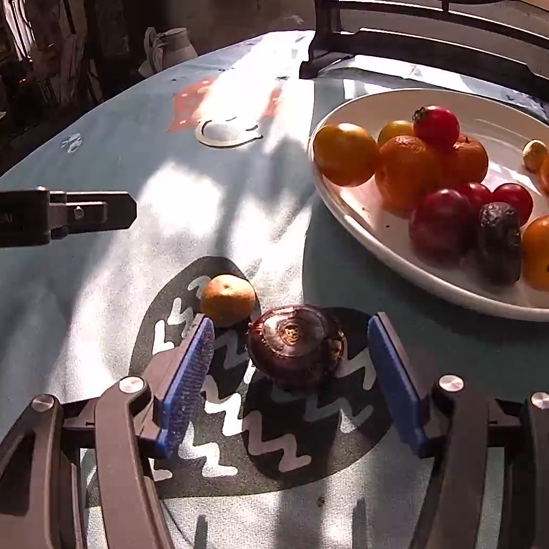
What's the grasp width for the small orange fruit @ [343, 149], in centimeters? About 3.8 cm.
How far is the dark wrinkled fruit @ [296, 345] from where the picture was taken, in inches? About 5.4 in.
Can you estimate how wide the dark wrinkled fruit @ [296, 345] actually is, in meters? About 0.042 m.
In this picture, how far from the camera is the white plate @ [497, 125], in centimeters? About 26.4 cm.
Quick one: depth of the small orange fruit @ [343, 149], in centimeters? About 18.3 cm.
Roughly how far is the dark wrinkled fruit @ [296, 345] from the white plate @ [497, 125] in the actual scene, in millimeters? About 284 mm.
